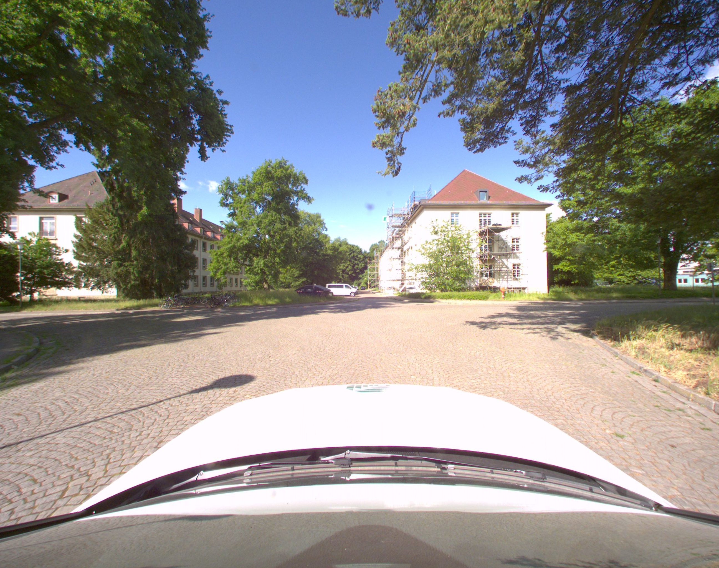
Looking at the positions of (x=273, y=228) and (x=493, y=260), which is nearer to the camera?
(x=493, y=260)

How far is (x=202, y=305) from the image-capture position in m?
25.8

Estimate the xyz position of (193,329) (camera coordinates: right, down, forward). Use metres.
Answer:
(-6.64, 1.82, 10.45)

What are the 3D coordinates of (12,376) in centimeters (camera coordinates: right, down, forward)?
(-677, 179, 517)

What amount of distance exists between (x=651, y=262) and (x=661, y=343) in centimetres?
2839

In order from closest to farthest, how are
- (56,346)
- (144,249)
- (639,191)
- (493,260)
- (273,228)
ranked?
(639,191), (56,346), (144,249), (493,260), (273,228)

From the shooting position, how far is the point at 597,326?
8369 millimetres

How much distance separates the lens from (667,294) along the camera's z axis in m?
23.6

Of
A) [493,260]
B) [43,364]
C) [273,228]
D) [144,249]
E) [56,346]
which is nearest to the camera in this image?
[43,364]

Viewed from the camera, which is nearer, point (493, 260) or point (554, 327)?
point (554, 327)

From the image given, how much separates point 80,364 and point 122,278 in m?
26.8

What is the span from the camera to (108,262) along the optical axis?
83.5ft

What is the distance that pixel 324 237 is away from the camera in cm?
6698

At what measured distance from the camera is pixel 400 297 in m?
35.7

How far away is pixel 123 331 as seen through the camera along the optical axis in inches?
420

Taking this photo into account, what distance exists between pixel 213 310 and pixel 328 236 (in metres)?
50.6

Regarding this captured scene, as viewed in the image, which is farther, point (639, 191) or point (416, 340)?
point (416, 340)

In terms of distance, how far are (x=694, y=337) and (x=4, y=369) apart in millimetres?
14162

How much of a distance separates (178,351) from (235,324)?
16.9ft

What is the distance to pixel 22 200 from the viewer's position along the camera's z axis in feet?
26.3

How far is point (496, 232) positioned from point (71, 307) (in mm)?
44403

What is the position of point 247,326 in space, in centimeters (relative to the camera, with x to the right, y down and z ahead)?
(-477, 178, 1099)

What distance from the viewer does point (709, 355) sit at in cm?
434
